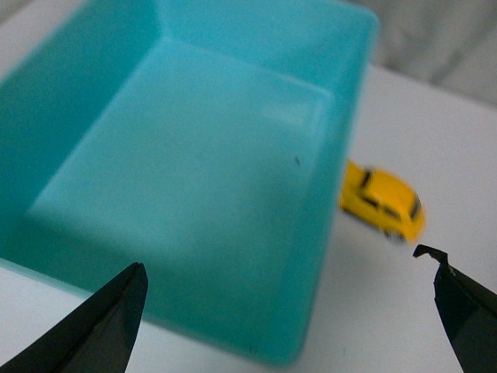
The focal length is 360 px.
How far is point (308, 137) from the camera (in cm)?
40.4
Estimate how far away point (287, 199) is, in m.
0.35
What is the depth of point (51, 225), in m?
0.29
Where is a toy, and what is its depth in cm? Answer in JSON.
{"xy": [382, 202], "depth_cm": 31.1}
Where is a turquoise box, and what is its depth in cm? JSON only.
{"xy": [181, 150], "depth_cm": 36.0}
